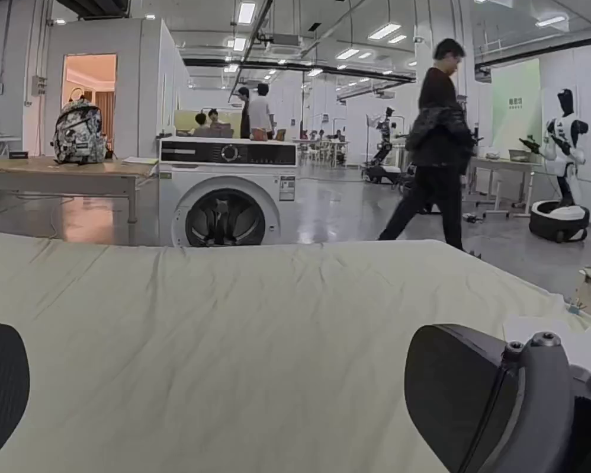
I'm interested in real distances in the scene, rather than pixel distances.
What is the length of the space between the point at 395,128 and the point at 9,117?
7.445 metres

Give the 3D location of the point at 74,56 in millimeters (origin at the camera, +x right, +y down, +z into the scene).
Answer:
(-4124, -3340, 4743)

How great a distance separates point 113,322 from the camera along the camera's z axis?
0.485 metres

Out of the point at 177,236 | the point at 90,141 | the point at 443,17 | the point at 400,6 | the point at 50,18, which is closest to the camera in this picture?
the point at 90,141

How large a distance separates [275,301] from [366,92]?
722.8cm

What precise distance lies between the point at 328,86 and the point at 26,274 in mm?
7318

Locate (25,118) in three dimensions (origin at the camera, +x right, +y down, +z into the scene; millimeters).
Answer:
(-4637, -1871, 4236)

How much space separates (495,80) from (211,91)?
5.753 meters

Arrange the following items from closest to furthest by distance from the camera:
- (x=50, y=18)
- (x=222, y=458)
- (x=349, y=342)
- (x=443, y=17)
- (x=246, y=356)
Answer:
(x=222, y=458) < (x=246, y=356) < (x=349, y=342) < (x=50, y=18) < (x=443, y=17)

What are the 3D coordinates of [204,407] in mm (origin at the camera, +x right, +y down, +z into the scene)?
(-95, 206, 363)

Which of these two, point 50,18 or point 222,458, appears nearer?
point 222,458

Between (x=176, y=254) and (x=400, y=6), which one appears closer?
(x=176, y=254)

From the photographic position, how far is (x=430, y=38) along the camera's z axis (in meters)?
5.648

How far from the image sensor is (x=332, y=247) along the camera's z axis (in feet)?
3.168

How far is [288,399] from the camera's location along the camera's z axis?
1.299ft

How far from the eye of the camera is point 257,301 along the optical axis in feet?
2.068

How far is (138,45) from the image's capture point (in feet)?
16.499

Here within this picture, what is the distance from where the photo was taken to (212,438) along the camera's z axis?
0.322m

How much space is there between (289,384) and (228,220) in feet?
3.740

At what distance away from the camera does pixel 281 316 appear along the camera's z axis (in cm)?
58.5

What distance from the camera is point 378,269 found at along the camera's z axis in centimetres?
82.1

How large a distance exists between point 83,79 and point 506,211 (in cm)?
760.6
